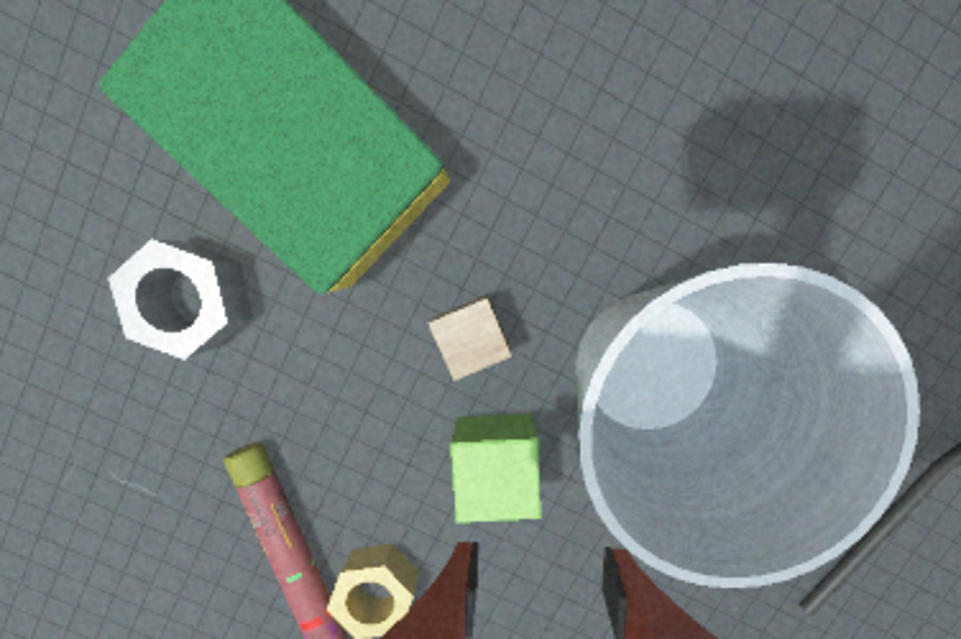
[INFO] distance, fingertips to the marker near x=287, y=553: 135mm.
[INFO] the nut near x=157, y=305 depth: 192mm.
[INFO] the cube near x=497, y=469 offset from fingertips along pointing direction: 63mm.
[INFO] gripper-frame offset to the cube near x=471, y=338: Left by 22mm / up by 43mm / forward by 71mm.
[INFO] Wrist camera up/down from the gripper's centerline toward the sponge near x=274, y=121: Up.
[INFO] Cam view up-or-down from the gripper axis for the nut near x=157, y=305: Up.
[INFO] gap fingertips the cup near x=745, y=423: 104mm.
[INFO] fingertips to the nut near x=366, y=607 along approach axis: 85mm.
